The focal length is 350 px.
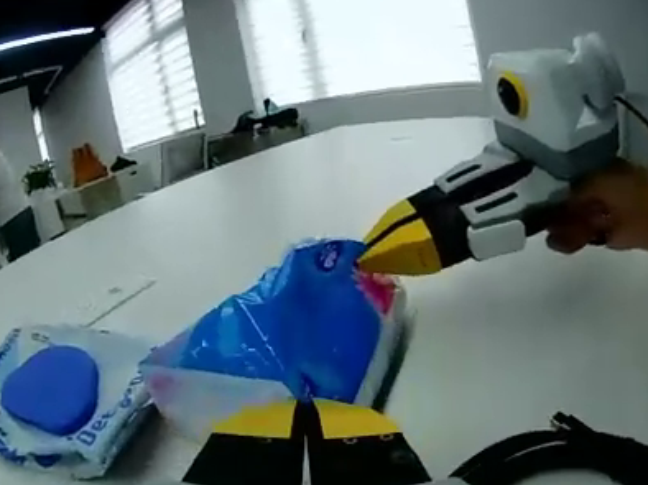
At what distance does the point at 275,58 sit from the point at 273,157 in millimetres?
1845

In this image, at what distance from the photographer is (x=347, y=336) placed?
0.532 feet

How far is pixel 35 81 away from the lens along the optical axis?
3806mm

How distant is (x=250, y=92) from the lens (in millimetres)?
2748

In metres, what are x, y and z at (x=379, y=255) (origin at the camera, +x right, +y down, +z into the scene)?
(0.032, 0.008, 0.198)

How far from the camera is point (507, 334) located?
0.19 m

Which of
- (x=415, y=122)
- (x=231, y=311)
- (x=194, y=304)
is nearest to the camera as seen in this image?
(x=231, y=311)

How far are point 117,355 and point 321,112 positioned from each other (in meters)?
2.47

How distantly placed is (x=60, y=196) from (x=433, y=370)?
3854mm

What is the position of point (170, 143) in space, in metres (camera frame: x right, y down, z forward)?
(-1.234, -0.791, 2.527)

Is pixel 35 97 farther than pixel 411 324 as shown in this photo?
Yes

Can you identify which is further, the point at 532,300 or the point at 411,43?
the point at 411,43

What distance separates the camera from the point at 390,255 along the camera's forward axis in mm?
194

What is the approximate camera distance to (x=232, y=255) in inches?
15.45

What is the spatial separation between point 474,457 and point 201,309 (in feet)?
0.81

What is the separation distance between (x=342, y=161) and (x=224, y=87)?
2.58 meters

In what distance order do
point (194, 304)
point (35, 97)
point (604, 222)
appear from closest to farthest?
point (604, 222), point (194, 304), point (35, 97)

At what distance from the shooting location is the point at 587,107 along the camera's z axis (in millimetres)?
132

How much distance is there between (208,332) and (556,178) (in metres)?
0.20

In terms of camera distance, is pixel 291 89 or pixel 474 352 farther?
pixel 291 89

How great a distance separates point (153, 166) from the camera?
3.25 m

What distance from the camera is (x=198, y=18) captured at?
2.71 metres

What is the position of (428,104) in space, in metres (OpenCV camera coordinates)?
(0.663, -0.868, 2.006)
